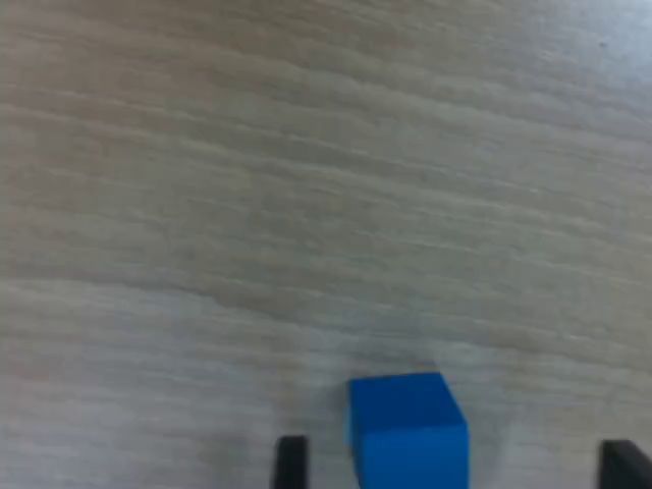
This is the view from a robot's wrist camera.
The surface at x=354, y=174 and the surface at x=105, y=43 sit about 6.3 cm from each other.
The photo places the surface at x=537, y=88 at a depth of 14.9 cm.
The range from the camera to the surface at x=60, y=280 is 15.2 cm.
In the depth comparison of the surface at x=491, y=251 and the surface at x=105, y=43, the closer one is the surface at x=105, y=43.
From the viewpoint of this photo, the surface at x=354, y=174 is 15.1 cm away.
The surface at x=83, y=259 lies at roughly 15.1 cm from the camera.
